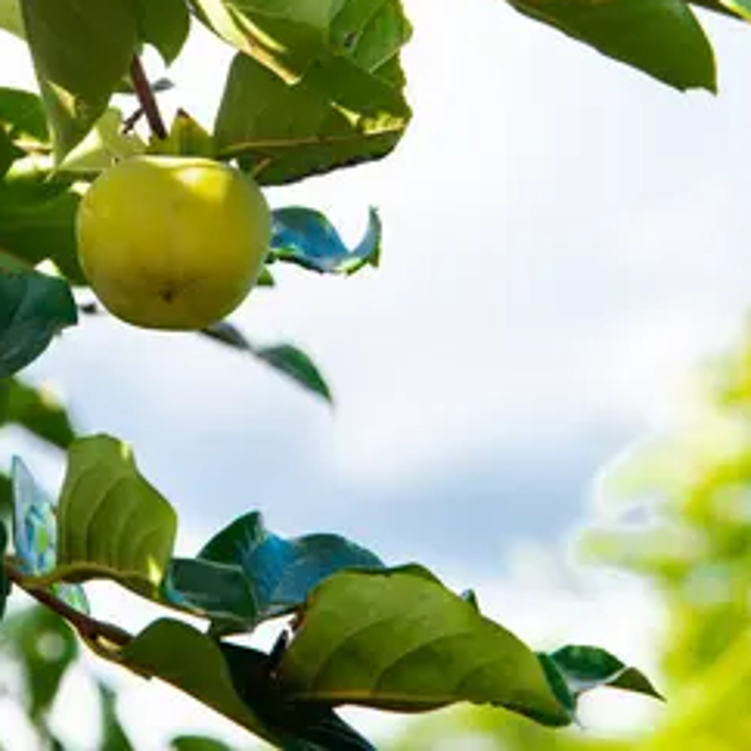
<question>Say the depth of the brown branch at pixel (66, 612). No need to be exact. Reply in plain English.</question>
<answer>Estimated at 1105 millimetres.</answer>
